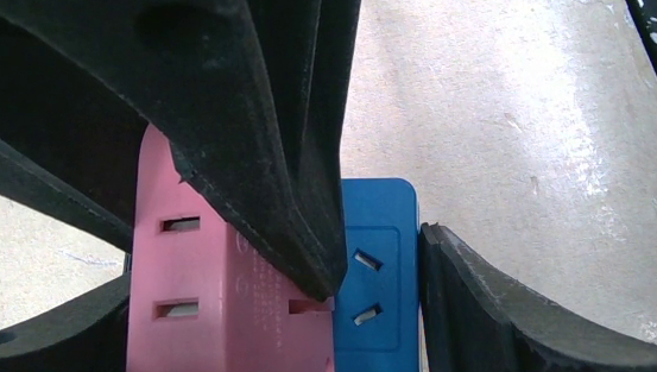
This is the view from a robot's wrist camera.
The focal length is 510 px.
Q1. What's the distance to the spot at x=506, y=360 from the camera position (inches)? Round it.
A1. 3

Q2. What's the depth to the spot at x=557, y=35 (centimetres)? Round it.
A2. 22

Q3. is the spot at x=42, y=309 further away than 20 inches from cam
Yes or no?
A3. no

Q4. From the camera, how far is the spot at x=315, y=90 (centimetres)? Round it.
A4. 9

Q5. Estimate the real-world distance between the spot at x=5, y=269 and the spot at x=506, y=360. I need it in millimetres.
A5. 262

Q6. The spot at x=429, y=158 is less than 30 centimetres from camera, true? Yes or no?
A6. yes

